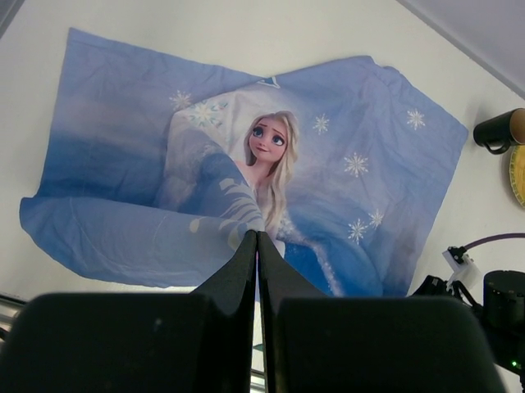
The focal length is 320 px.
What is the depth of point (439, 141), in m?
0.618
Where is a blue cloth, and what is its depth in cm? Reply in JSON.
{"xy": [354, 190], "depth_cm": 53.0}
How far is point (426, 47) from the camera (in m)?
0.623
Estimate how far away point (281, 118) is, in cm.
50.0
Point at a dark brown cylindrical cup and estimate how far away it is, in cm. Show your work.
Position in the image: (500, 133)
Edge pixels: (496, 116), (508, 148)
Span in pixels = √((508 − 496)² + (148 − 116)²) = 34 px
Actual span ≈ 6.4 cm
Distance from the camera = focal length × actual span / span in pixels = 320 × 6.4 / 34 = 60.2 cm
